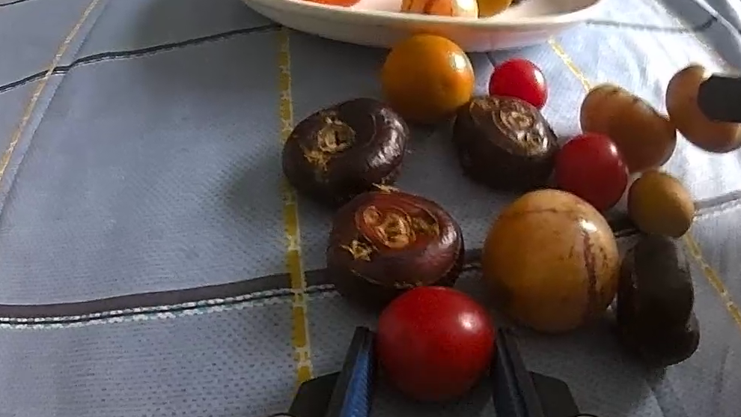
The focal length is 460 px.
Say which is nearer to the lens: the tabletop at (139,154) or the red tomato at (434,341).
A: the red tomato
B: the tabletop
Answer: A: the red tomato
width of the red tomato at (434,341)? No need to be exact.
Answer: 0.03 meters
What is the Euclidean distance between the red tomato at (434,341) and the tabletop at (139,154)?
A: 0.15 meters
B: 0.10 meters
C: 0.06 meters
Answer: A: 0.15 meters
